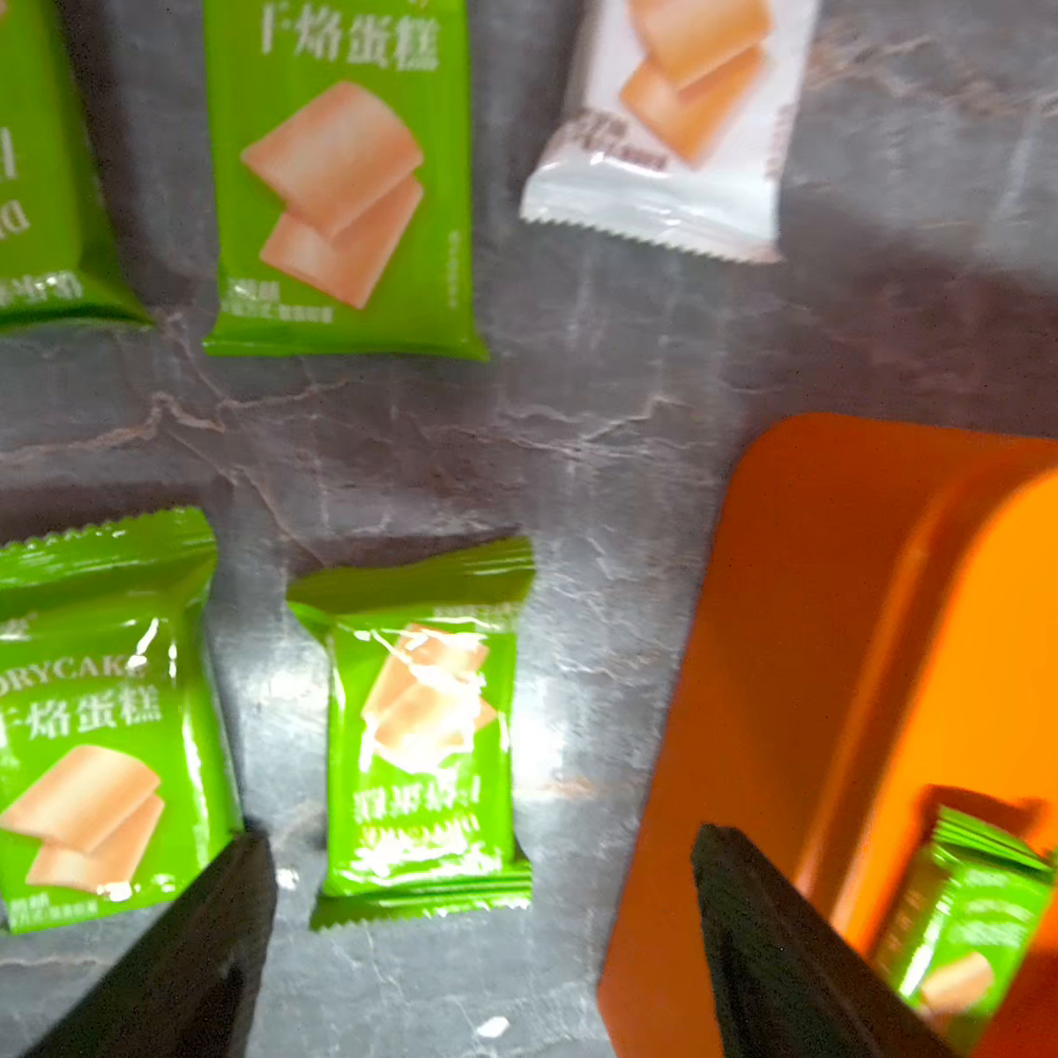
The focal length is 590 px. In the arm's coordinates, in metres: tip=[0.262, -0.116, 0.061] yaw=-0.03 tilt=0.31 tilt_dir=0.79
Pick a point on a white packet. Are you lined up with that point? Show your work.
White packet: at (659, 167)
Going straight down, the gripper lands at: (448, 718)
Error right in the image ~ 0.043 m
Error up in the image ~ 0.106 m
Image right, in the arm's axes = (cos(yaw), sin(yaw)) = (cos(-0.03), sin(-0.03)) = (1.000, -0.030)
Image up, in the arm's axes = (-sin(yaw), cos(yaw)) = (0.030, 1.000)
Move = error right * image right + error up * image up = 0.043 * (1.000, -0.030) + 0.106 * (0.030, 1.000) = (0.046, 0.105) m
New position = tip + move = (0.262, -0.116) + (0.046, 0.105) = (0.308, -0.011) m
Distance to move = sqrt(0.046**2 + 0.105**2) = 0.115 m
Lined up (within 0.02 m)? 0.115 >= 0.02, so no
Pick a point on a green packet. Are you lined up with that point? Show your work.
Green packet: at (60, 622)
Going straight down, the gripper lands at: (448, 718)
Error right in the image ~ -0.073 m
Error up in the image ~ 0.029 m
Image right, in the arm's axes = (cos(yaw), sin(yaw)) = (cos(-0.03), sin(-0.03)) = (1.000, -0.030)
Image up, in the arm's axes = (-sin(yaw), cos(yaw)) = (0.030, 1.000)
Move = error right * image right + error up * image up = -0.073 * (1.000, -0.030) + 0.029 * (0.030, 1.000) = (-0.072, 0.031) m
New position = tip + move = (0.262, -0.116) + (-0.072, 0.031) = (0.190, -0.085) m
Distance to move = sqrt((-0.072)**2 + 0.031**2) = 0.078 m
Lined up (within 0.02 m)? 0.078 >= 0.02, so no
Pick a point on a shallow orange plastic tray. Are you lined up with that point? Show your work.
Shallow orange plastic tray: at (1030, 633)
Going straight down, the gripper lands at: (448, 718)
Error right in the image ~ 0.178 m
Error up in the image ~ -0.002 m
Image right, in the arm's axes = (cos(yaw), sin(yaw)) = (cos(-0.03), sin(-0.03)) = (1.000, -0.030)
Image up, in the arm's axes = (-sin(yaw), cos(yaw)) = (0.030, 1.000)
Move = error right * image right + error up * image up = 0.178 * (1.000, -0.030) + (-0.002) * (0.030, 1.000) = (0.178, -0.007) m
New position = tip + move = (0.262, -0.116) + (0.178, -0.007) = (0.440, -0.123) m
Distance to move = sqrt(0.178**2 + (-0.007)**2) = 0.178 m
Lined up (within 0.02 m)? 0.178 >= 0.02, so no
